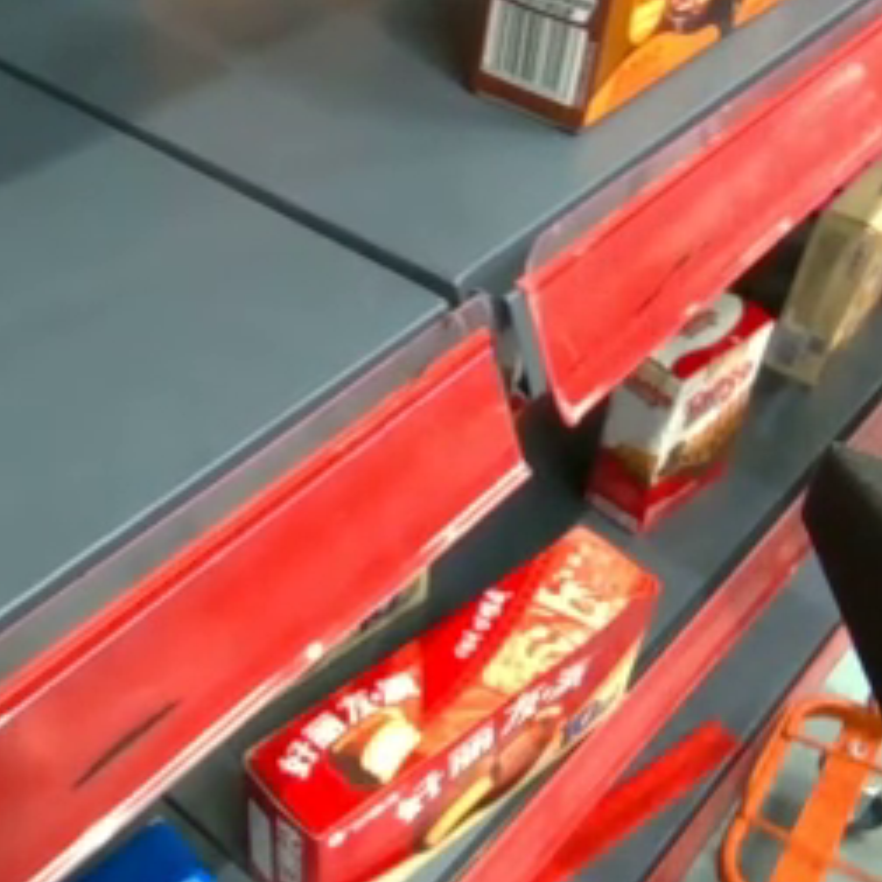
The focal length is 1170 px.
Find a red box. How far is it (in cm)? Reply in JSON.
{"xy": [386, 775], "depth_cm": 54.7}
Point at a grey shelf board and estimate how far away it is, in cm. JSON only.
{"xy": [278, 47], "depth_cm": 34.8}
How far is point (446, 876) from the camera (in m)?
0.633
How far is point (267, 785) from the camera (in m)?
0.542
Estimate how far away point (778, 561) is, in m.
0.790
